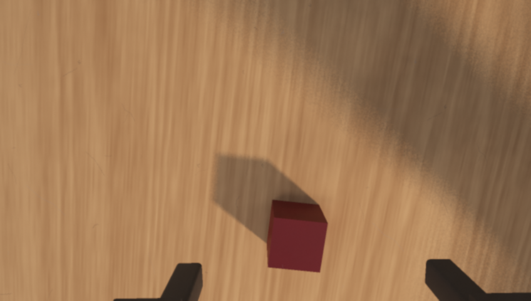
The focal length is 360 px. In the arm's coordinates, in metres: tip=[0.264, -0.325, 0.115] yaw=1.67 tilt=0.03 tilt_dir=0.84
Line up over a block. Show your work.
Block: at (296, 236)
Going straight down, the gripper lands at: (287, 182)
Offset right in the image ≈ 0.003 m
Offset up in the image ≈ -0.024 m
Image right, in the arm's axes = (cos(yaw), sin(yaw)) = (cos(1.67), sin(1.67)) = (-0.099, 0.995)
Image up, in the arm's axes = (-sin(yaw), cos(yaw)) = (-0.995, -0.099)
Move = offset right × image right + offset up × image up = 0.003 × (-0.099, 0.995) + (-0.024) × (-0.995, -0.099) = (0.024, 0.005) m
New position = tip + move = (0.264, -0.325) + (0.024, 0.005) = (0.288, -0.320) m
Distance to move = √(0.024² + 0.005²) = 0.025 m
Lined up before the move (within 0.02 m)? 0.025 ≥ 0.02, so no
